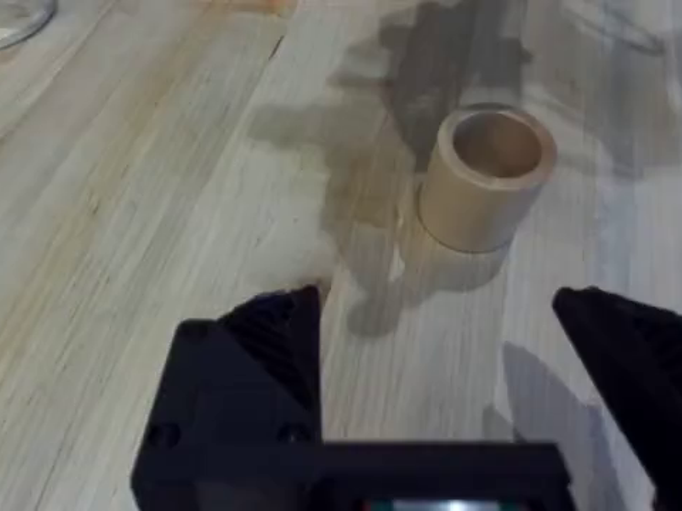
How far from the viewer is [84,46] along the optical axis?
1.225 ft

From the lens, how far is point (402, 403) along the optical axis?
0.249 metres

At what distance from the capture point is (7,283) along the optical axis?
0.273 meters

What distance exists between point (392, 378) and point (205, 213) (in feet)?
0.469

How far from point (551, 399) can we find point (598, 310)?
0.090 metres

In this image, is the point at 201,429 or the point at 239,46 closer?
the point at 201,429

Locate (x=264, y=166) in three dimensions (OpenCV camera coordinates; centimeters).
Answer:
(-4.8, -5.5, 32.1)

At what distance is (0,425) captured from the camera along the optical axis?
23.5 centimetres

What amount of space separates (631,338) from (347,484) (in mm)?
114

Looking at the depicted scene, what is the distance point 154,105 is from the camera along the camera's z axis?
1.130 ft

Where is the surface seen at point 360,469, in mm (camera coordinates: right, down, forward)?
(4, 42, 102)

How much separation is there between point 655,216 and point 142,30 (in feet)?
1.220

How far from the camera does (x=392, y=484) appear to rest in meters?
0.100

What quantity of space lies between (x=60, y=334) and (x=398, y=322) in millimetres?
174

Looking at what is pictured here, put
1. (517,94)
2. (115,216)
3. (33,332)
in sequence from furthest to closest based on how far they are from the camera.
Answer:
(517,94) > (115,216) > (33,332)

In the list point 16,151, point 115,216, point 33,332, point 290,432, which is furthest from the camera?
point 16,151

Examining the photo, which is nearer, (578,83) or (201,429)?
(201,429)

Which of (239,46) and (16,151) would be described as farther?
(239,46)

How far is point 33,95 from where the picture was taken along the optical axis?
0.345m

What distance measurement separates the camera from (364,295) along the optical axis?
10.94 inches

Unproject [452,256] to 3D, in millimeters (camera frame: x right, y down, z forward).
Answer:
(62, 0, 293)

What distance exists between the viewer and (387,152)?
0.331 m

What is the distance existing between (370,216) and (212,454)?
0.676 feet
